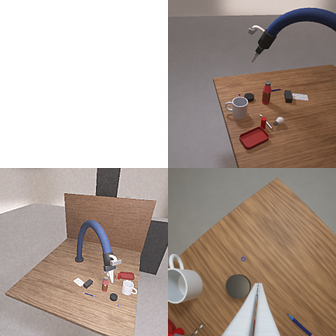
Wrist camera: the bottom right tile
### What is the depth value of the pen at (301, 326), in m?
Roughly 0.310 metres.

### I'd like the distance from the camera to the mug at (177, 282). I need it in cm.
Roughly 35.4 centimetres.

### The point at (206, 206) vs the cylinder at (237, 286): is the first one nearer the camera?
No.

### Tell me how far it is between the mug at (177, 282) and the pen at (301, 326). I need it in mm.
Roughly 319 millimetres.

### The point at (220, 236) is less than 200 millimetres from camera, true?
No.

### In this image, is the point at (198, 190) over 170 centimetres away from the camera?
No.

